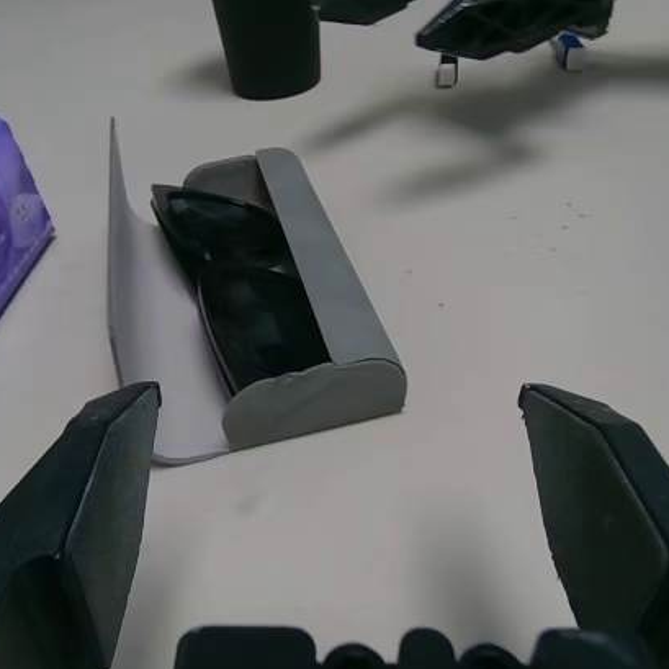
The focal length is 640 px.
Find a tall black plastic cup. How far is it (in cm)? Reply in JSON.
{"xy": [264, 8], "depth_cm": 37.8}
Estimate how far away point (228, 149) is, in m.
0.368
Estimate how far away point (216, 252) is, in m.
0.245
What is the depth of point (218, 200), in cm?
27.4
